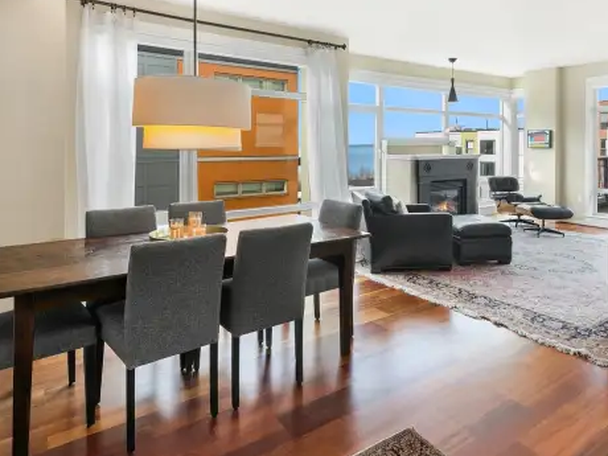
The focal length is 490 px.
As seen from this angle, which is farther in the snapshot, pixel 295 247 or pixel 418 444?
pixel 295 247

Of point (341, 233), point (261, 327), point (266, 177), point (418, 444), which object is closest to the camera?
point (418, 444)

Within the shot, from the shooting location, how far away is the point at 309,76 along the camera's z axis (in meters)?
5.84

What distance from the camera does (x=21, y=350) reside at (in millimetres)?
2063

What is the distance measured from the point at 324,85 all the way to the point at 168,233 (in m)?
3.62

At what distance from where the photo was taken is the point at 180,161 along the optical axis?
17.3ft

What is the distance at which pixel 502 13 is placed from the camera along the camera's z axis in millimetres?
5021

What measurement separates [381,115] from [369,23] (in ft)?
6.98

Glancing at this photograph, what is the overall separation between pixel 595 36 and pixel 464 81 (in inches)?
104

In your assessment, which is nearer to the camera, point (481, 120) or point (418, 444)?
point (418, 444)

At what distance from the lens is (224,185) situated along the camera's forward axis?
573 cm

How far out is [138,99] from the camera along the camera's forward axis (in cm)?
243

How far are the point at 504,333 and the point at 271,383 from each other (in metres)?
1.73

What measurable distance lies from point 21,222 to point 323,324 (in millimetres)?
2341

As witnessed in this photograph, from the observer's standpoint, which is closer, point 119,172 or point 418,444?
point 418,444

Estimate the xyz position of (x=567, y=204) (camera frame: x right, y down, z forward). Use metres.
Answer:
(4.70, -0.42, 8.38)

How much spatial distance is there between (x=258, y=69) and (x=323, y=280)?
11.3 feet

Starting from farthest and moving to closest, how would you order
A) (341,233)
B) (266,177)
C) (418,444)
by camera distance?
(266,177), (341,233), (418,444)

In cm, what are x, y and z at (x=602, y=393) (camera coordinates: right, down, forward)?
(160, 89, 251)

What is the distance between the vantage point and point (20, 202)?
3659 mm

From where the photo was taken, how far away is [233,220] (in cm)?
555

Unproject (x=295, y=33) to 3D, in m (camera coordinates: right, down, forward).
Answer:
(-0.09, -2.29, 5.73)

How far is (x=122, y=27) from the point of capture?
14.9 feet
